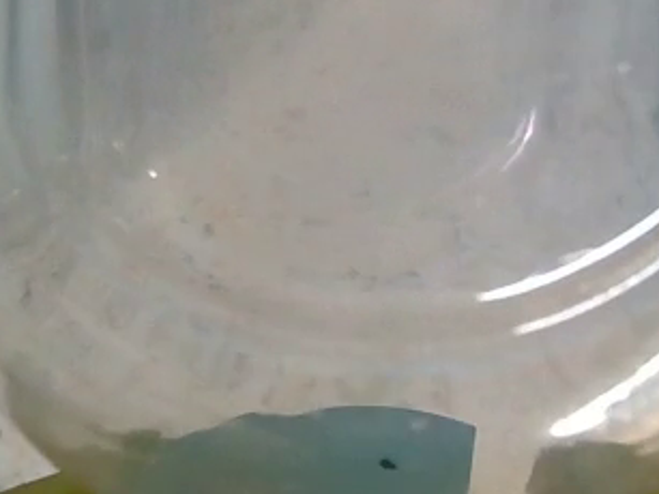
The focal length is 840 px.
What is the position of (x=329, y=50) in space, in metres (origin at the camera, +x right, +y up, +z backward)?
(0.000, 0.048, -0.200)

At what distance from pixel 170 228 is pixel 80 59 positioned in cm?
4.5

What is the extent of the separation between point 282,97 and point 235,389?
7.0cm

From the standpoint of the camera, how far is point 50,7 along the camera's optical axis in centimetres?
19.3

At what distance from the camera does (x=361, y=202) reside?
0.661 feet

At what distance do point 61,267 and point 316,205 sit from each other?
0.061 m

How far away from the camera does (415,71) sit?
201mm

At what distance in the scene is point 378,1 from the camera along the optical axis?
7.85 inches

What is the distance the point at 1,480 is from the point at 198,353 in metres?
0.057

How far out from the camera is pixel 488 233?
8.01 inches

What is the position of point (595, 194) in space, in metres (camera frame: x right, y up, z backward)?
(0.066, 0.013, -0.205)

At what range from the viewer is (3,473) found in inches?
8.03

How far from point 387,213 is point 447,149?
0.071 feet

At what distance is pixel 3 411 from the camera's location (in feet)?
0.665

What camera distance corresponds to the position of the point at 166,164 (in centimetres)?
19.7

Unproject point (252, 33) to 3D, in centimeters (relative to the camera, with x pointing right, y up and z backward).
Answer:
(-1.9, 5.1, -19.8)

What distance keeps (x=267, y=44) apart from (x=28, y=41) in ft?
0.181

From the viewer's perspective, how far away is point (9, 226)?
195 mm
